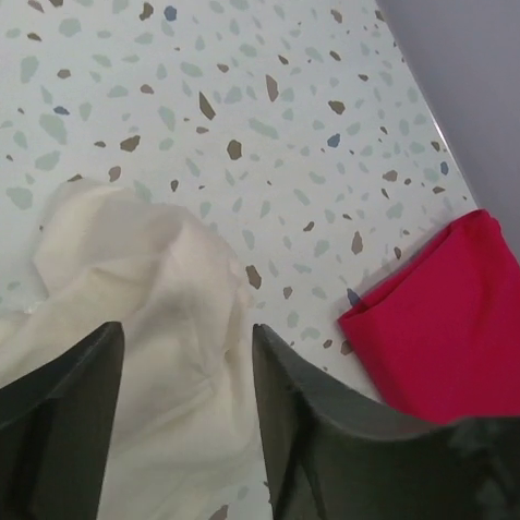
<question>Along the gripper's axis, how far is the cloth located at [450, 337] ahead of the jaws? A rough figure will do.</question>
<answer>approx. 0.12 m</answer>
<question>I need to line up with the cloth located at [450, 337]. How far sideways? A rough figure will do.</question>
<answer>0.22 m right</answer>
